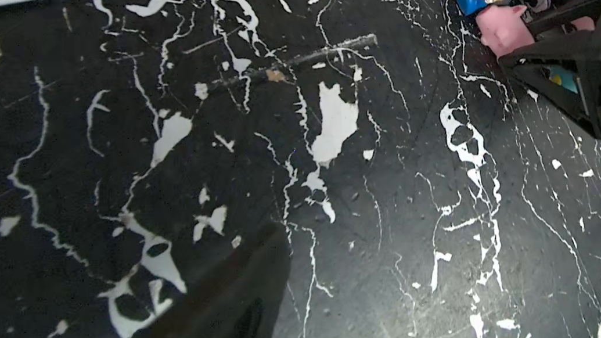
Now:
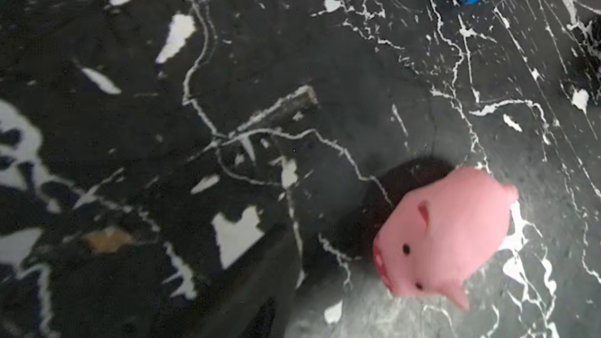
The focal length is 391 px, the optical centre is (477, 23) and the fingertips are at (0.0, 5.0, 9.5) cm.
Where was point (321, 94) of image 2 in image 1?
[379, 40]
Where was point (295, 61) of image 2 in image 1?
[370, 21]
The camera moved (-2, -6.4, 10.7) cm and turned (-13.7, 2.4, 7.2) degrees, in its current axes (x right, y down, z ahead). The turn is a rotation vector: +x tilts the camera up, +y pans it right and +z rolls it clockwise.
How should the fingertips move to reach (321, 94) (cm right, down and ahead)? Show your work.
Same point in image 1: (379, 40)
Lens distortion: small
Corrected for the turn = (379, 40) rotated by (13.7, -2.4, -7.2) degrees = (357, -41)
Parallax in y = -41 - 94 = -135 px
Pixels from centre = -41 - 23 = -64 px
Depth = (focal length * move down - pixels from centre * move ahead) / parallax = (391 * (-6.4) - (-64) * 10.7) / (-135) = (-2502.4 - (-684.8)) / (-135) = -1817.6 / (-135) = 13.5 cm
Right of the camera ≈ -5.4 cm
Down from the camera ≈ 2.3 cm
Offset = (right, down, depth) - fingertips = (-5.4, 2.3, 13.5) - (0.0, 5.0, 9.5) = (-5.4, -2.7, 4.0) cm
Between the fingers? no
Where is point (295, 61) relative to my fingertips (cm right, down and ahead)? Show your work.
Same point in image 1: (370, 21)
Lens distortion: small
Corrected for the turn = (370, 21) rotated by (13.7, -2.4, -7.2) degrees = (344, -60)
Parallax in y = -60 - 61 = -121 px
Pixels from centre = -60 - 23 = -83 px
Depth = (focal length * move down - pixels from centre * move ahead) / parallax = (391 * (-6.4) - (-83) * 10.7) / (-121) = (-2502.4 - (-888.1)) / (-121) = -1614.3 / (-121) = 13.3 cm
Right of the camera = (x - centre x) * depth / focal length = (295 - 477) * 13.3 / 391 = -6.2 cm
Down from the camera = (y - centre y) * depth / focal length = (61 - 23) * 13.3 / 391 = 1.3 cm
Offset = (right, down, depth) - fingertips = (-6.2, 1.3, 13.3) - (0.0, 5.0, 9.5) = (-6.2, -3.7, 3.8) cm
Between the fingers? no
